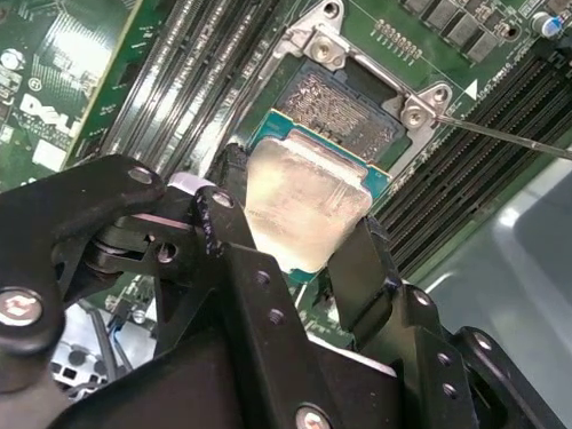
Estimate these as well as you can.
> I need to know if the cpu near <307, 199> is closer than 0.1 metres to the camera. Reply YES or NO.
NO
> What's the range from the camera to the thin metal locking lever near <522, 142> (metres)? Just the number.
0.193
